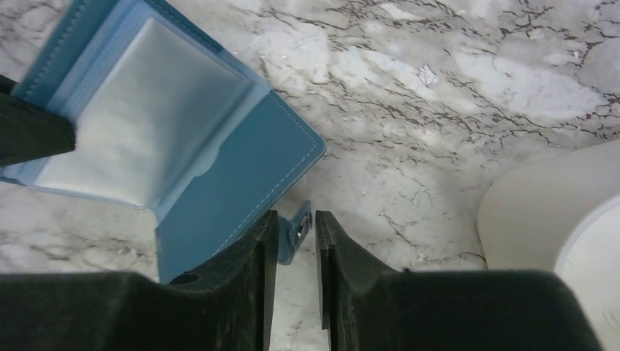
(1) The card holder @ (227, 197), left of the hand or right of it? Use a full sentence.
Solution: Compared with the jaws, the card holder is off to the left.
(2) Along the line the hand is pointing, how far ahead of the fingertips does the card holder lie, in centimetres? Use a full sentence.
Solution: The approach depth from the fingertips to the card holder is about 0.5cm.
